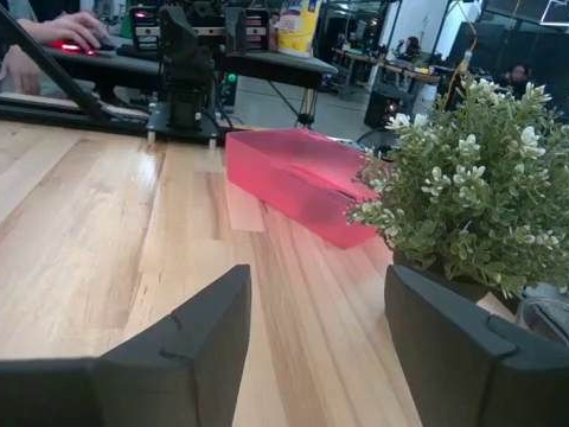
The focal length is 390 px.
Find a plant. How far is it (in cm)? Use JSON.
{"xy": [493, 208], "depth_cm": 23.1}
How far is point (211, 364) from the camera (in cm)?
6.5
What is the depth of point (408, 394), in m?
0.29
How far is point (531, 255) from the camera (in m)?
0.25
